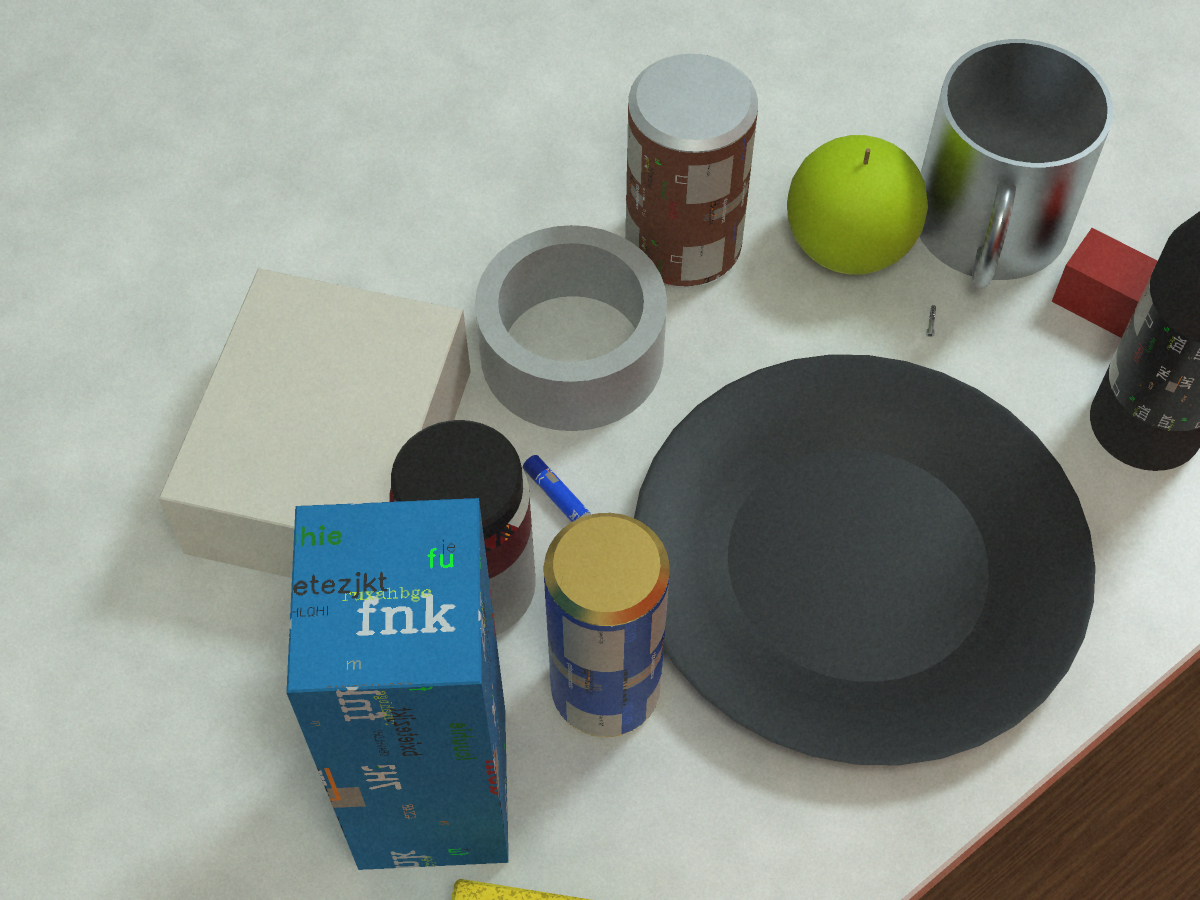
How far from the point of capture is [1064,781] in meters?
1.63

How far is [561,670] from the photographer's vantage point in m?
0.77

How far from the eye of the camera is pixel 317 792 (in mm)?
800

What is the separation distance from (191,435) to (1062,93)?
501mm

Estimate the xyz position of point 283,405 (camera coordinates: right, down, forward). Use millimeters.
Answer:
(-156, -22, 840)

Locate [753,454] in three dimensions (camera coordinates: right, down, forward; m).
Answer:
(0.080, 0.002, 0.885)

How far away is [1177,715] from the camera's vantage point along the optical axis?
1.67 metres

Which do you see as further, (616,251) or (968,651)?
(616,251)

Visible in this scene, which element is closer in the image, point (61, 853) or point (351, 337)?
point (61, 853)

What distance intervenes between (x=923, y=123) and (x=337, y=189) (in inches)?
13.72

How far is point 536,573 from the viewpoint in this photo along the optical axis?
0.86 m

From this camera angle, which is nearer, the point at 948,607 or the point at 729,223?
the point at 948,607

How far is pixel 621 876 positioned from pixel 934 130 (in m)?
0.43

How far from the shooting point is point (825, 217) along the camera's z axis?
0.91 metres

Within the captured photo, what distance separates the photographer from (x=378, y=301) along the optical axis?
87.2cm

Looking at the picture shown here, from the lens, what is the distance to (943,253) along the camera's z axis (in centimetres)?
95.3

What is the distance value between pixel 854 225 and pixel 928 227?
0.07 m
